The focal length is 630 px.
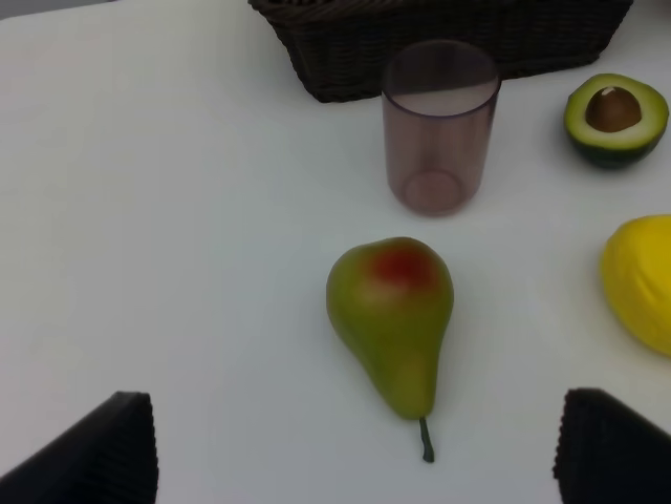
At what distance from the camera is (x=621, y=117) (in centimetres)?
41.6

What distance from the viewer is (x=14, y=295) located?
0.409m

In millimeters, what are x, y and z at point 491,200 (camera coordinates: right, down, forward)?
(104, -39, 443)

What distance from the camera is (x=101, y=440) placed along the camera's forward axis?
0.325ft

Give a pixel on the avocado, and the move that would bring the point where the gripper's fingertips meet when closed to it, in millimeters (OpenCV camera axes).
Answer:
(615, 117), offset (174, -120, 293)

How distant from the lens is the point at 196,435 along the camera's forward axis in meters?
0.354

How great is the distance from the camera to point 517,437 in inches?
13.61

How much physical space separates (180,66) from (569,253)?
34.6cm

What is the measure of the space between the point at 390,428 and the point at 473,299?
0.098 meters

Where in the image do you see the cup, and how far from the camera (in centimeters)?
(440, 126), 35.4 centimeters

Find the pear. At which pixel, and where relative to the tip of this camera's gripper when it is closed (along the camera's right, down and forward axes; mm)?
(390, 316), offset (22, 1, 210)

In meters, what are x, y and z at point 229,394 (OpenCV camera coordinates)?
(-0.065, 0.079, 0.368)

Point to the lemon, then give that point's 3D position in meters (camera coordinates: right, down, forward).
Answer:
(642,277), at (0.161, 0.011, 0.343)

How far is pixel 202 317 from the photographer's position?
0.398 meters

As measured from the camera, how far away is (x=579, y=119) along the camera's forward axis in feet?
1.409

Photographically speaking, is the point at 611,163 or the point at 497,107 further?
the point at 497,107

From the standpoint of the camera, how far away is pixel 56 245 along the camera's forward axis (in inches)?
17.01

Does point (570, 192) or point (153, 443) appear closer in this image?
point (153, 443)

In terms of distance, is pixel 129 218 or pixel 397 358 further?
pixel 129 218

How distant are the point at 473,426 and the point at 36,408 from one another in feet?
0.808

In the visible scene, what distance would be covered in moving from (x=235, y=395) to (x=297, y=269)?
0.304 feet
